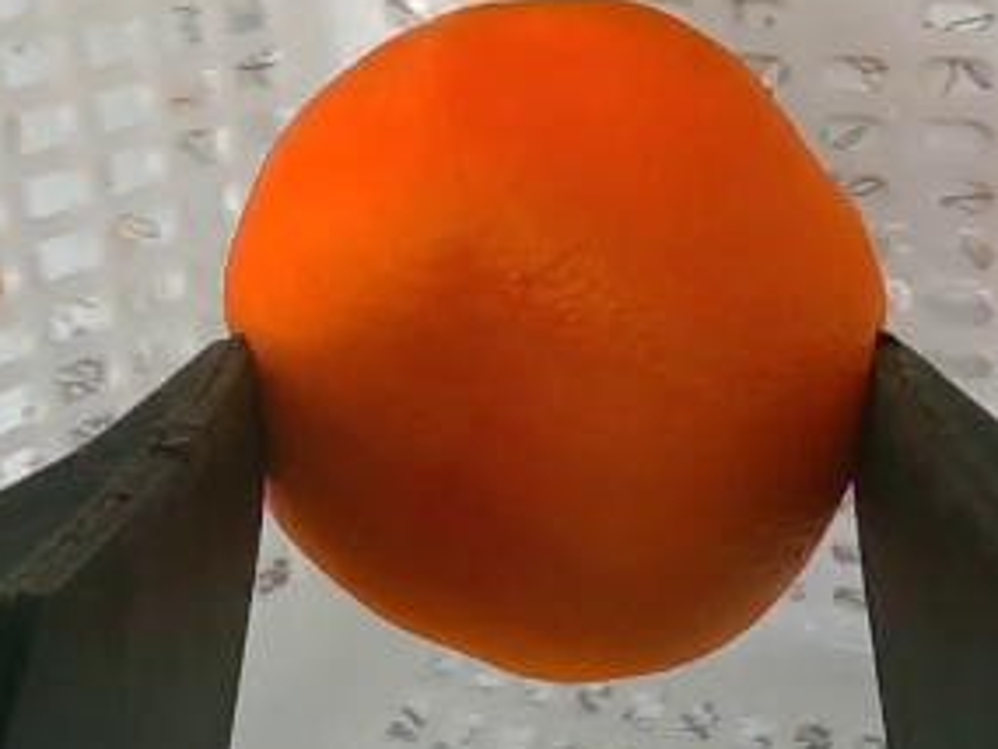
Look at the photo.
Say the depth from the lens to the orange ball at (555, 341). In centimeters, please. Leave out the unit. 12.4
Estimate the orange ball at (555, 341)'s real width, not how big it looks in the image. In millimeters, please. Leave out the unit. 65
